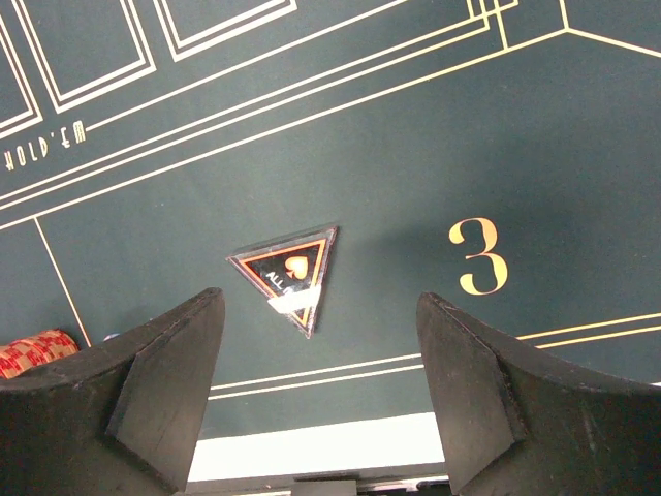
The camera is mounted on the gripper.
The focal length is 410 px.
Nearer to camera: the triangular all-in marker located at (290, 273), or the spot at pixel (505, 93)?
Closer: the spot at pixel (505, 93)
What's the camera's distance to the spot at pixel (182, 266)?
Depth: 0.266m.
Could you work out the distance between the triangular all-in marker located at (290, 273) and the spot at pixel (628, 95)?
Around 0.193m.
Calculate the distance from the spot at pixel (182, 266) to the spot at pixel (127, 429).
approx 0.200m
